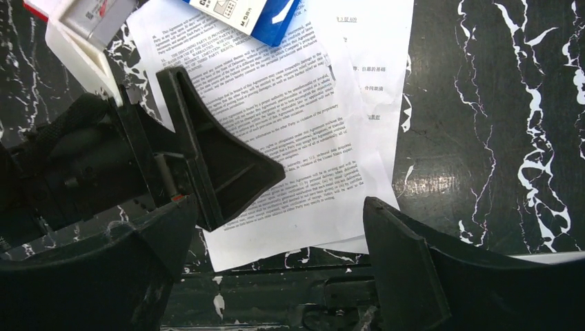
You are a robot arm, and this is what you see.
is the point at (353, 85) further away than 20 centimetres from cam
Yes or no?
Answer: Yes
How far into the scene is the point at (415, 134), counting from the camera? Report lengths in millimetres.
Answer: About 277 millimetres
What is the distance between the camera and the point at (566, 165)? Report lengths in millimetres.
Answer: About 254 millimetres
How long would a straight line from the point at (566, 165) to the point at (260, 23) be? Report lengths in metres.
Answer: About 0.296 metres
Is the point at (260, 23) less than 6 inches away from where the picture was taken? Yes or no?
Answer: No
